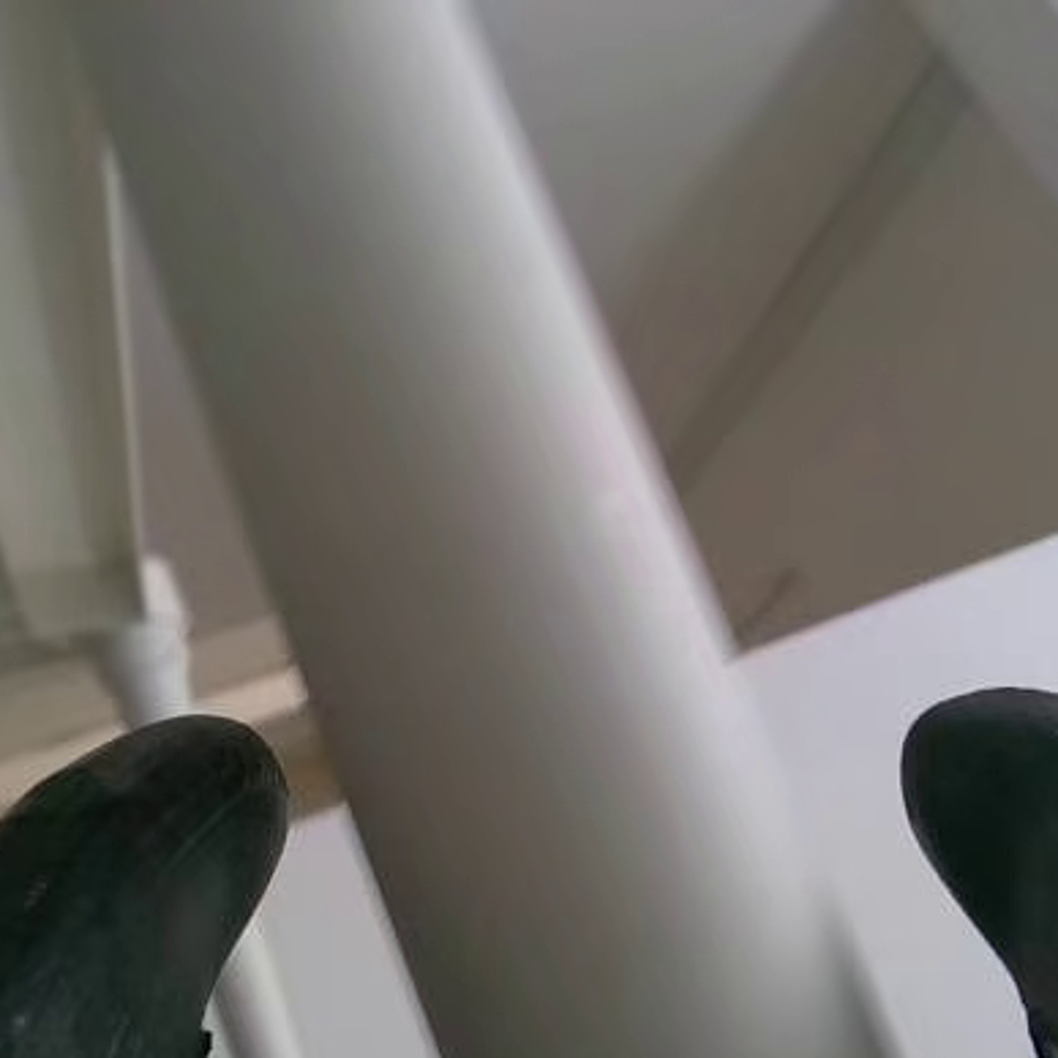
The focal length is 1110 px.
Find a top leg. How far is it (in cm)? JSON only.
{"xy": [505, 710], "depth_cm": 7.4}
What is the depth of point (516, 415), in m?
0.08
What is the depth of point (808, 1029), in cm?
7.2
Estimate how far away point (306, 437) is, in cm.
7.7
